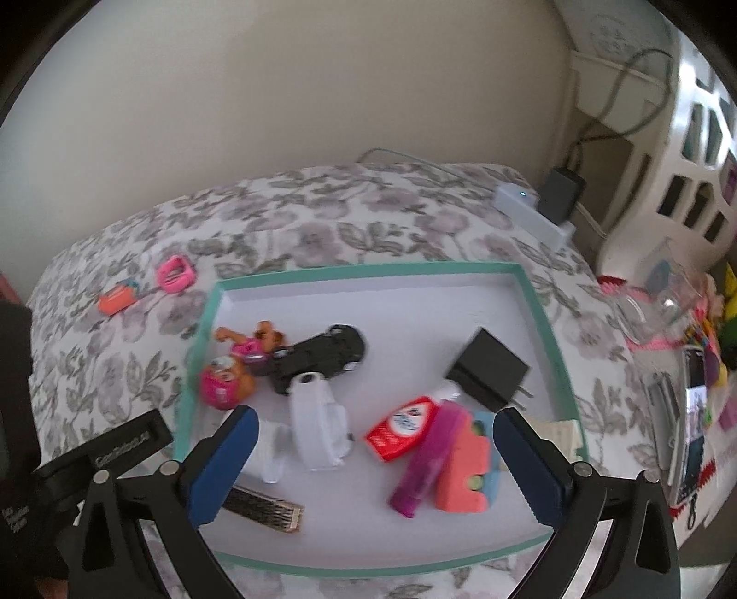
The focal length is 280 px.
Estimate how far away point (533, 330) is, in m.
0.224
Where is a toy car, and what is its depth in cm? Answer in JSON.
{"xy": [334, 352], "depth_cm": 20.0}
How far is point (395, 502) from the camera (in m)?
0.154
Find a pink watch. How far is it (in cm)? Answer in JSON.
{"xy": [175, 275], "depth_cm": 29.3}
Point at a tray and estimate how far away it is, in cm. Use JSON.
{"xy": [415, 314], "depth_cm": 24.5}
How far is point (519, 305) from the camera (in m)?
0.245
